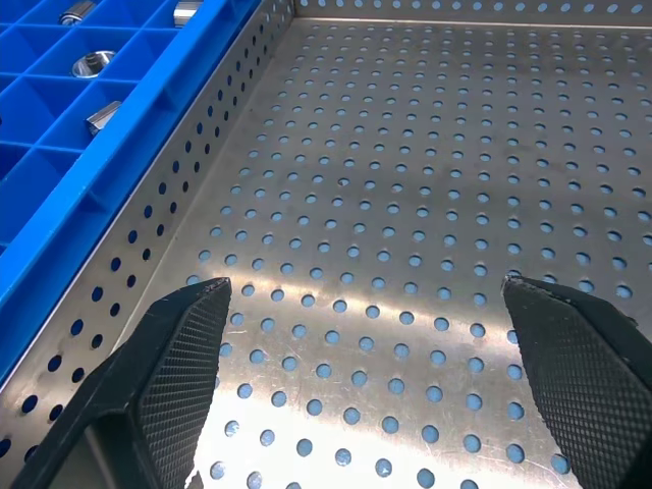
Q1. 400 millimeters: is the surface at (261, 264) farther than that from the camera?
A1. nope

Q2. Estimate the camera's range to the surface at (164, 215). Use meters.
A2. 0.225 meters

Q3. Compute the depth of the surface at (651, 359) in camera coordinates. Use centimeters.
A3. 6.3 centimeters

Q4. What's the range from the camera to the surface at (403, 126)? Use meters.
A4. 0.275 meters

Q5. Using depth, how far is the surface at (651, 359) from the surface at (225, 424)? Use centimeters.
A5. 16.0 centimeters

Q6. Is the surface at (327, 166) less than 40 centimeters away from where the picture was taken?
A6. yep

